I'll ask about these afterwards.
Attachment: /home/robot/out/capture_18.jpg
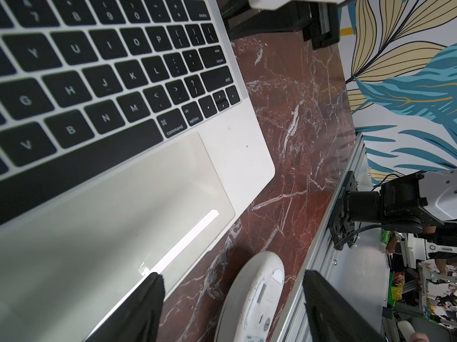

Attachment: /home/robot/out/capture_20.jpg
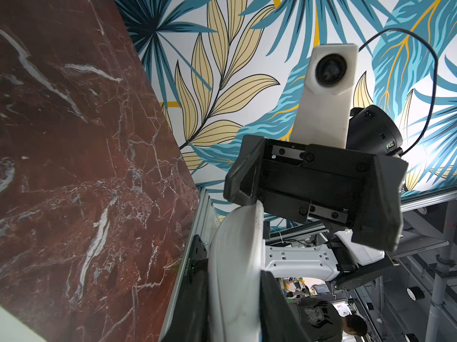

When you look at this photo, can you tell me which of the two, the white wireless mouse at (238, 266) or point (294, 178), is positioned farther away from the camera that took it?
point (294, 178)
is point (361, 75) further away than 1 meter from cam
no
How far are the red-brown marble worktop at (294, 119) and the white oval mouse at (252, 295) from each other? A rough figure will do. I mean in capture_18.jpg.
0.25 meters
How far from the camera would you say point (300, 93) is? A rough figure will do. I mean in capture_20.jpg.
0.56 meters
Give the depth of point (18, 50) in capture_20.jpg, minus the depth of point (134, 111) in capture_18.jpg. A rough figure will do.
0.09 meters
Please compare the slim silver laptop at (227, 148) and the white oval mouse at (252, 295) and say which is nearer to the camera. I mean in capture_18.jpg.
the white oval mouse
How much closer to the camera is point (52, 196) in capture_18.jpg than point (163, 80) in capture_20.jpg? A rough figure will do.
0.47 meters
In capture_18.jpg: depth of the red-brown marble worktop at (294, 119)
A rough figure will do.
0.31 meters
